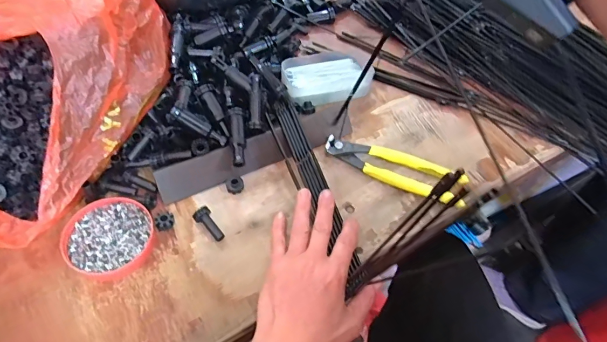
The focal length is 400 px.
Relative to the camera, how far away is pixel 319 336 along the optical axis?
1.104 feet

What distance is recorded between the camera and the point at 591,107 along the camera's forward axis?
0.530m

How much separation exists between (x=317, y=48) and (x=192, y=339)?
43.9 cm

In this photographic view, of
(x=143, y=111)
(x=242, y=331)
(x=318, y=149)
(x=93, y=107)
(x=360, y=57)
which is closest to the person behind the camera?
(x=242, y=331)

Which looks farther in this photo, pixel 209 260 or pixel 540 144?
pixel 540 144

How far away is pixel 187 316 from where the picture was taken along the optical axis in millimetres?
360

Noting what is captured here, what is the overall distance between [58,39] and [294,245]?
0.286 m

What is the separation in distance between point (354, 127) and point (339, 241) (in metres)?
0.189

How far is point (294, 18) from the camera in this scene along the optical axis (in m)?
0.643

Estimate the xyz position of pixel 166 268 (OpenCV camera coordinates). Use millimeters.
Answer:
(-131, 93, 387)

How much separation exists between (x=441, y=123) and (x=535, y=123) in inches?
5.08

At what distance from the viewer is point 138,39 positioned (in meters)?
0.460

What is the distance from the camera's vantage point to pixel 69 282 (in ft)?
1.216

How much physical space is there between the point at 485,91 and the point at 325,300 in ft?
1.338

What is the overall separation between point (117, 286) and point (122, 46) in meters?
0.247

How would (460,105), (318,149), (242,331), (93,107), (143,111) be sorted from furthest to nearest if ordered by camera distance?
(460,105), (318,149), (143,111), (93,107), (242,331)

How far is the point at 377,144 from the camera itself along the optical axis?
1.669 ft

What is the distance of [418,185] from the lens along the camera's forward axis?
18.08 inches

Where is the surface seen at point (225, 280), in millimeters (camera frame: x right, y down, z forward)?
(-75, 104, 383)

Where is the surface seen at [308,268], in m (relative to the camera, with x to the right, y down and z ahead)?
(0.005, 0.088, 0.365)

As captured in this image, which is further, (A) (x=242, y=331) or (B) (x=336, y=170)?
(B) (x=336, y=170)

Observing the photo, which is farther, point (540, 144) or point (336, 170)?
point (540, 144)

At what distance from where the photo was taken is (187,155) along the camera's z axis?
0.441 meters
